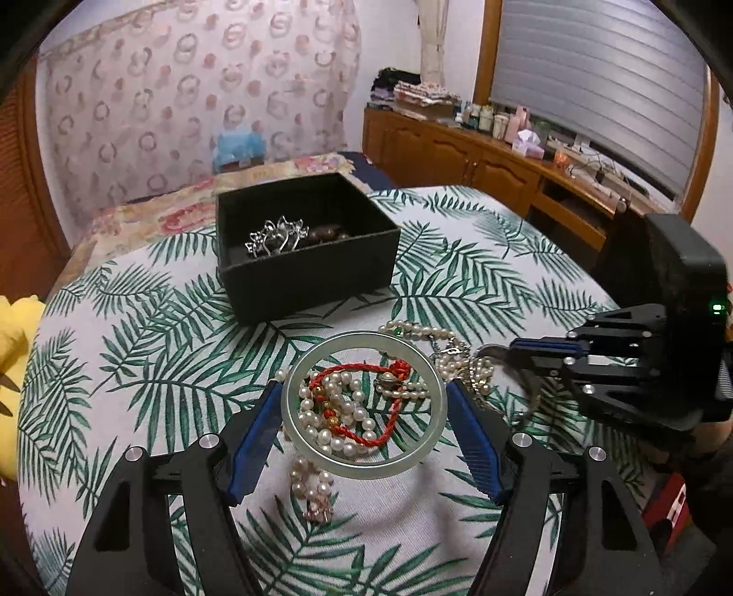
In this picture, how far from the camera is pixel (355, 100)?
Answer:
Around 1732 mm.
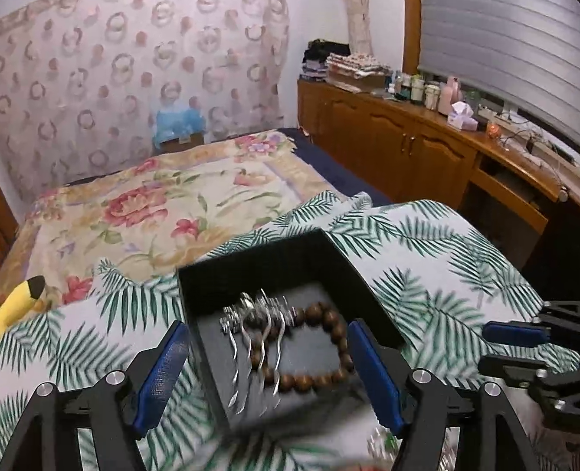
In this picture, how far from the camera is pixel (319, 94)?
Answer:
Around 1779 mm.
